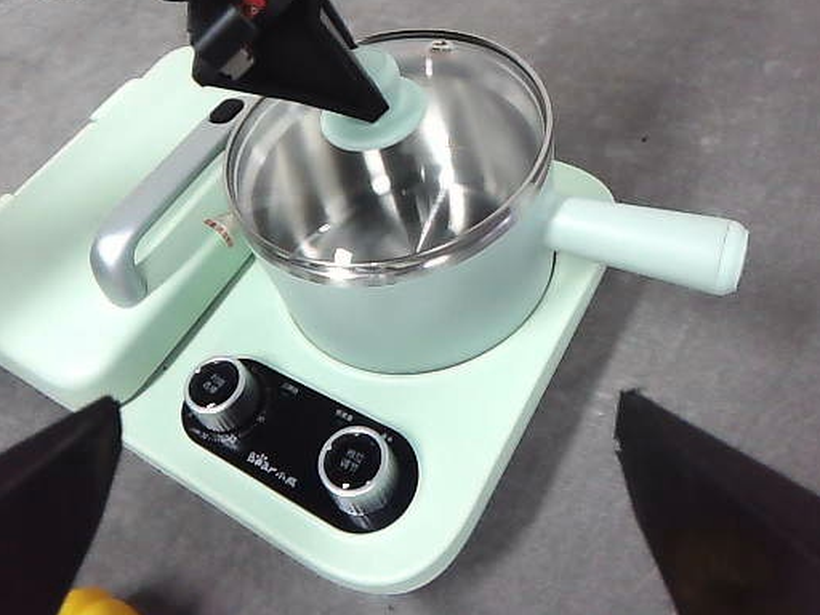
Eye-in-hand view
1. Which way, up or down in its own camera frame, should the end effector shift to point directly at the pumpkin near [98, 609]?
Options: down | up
down
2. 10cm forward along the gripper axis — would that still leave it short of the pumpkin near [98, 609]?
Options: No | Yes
Yes
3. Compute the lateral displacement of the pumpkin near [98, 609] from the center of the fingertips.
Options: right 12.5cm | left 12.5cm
left 12.5cm
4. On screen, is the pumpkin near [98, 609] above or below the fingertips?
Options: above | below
below
